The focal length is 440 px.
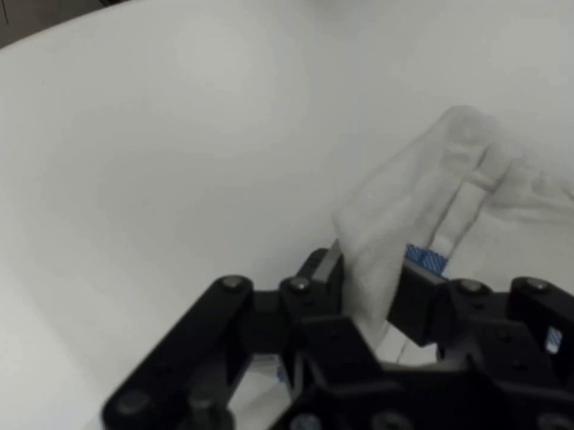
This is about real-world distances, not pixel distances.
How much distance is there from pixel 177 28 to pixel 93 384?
0.629 feet

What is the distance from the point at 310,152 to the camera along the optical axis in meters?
0.22

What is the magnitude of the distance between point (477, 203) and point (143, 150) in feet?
0.54

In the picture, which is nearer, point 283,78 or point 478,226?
point 478,226

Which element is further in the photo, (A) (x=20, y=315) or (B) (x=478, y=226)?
(A) (x=20, y=315)

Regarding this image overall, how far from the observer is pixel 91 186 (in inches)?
9.01

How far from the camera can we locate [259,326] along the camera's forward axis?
11.2 centimetres

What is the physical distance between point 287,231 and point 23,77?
0.538ft

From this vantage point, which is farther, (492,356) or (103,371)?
(103,371)

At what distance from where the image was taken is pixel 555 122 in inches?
8.41

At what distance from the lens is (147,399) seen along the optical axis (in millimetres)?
84

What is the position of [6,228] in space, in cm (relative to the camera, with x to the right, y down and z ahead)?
(-15.0, 0.7, 23.0)

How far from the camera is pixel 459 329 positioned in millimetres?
105

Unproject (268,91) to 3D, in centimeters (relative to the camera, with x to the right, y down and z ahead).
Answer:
(-1.0, -6.3, 22.4)

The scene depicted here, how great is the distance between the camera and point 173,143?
0.743 ft

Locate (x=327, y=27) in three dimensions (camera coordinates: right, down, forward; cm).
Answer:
(2.0, -9.5, 22.2)

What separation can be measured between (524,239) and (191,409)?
0.17 metres

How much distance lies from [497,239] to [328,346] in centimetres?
13.8

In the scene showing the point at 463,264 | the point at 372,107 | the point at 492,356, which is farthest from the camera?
the point at 372,107

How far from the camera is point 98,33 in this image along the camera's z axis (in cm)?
22.9

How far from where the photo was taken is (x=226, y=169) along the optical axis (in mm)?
225

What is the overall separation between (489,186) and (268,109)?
0.11 metres

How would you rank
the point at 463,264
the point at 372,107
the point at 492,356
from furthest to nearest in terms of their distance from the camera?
the point at 372,107, the point at 463,264, the point at 492,356
